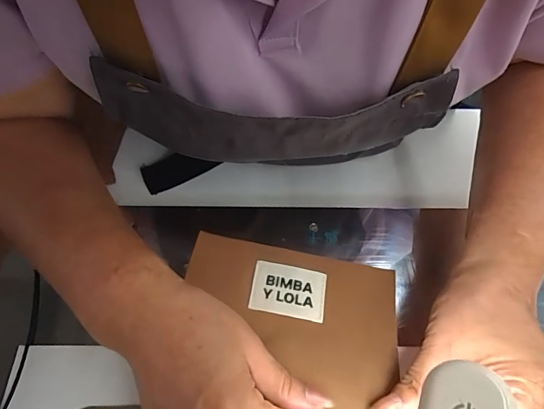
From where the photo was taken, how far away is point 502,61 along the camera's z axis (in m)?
0.257

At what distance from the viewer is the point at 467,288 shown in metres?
0.245

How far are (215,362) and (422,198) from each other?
29.3 cm

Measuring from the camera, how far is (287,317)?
0.310 m

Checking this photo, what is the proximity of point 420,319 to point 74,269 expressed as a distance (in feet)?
0.967

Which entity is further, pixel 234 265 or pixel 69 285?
pixel 234 265

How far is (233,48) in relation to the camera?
0.224m

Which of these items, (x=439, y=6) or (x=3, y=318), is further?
(x=3, y=318)

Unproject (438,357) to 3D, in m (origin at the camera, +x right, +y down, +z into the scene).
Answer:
(0.096, 0.089, 0.234)

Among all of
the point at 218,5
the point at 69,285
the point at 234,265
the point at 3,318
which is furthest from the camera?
the point at 3,318

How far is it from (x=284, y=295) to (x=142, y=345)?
132 millimetres

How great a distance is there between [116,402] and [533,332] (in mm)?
265

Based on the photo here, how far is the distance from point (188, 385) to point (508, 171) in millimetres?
252

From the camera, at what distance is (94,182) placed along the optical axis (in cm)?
28.1

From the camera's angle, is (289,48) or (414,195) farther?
(414,195)

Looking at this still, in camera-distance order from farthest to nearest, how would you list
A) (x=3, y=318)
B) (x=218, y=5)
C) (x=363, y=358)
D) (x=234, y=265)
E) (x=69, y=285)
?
(x=3, y=318)
(x=234, y=265)
(x=363, y=358)
(x=69, y=285)
(x=218, y=5)

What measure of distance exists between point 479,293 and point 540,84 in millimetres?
165

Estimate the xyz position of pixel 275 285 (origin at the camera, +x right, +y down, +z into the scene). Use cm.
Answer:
(0.2, 6.6, 32.1)

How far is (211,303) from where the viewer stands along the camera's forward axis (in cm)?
22.1

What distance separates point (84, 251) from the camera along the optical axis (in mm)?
229

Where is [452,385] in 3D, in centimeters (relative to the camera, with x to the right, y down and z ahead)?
(6.4, 6.5, 14.5)

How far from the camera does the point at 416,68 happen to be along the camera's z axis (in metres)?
0.236

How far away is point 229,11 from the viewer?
8.31 inches
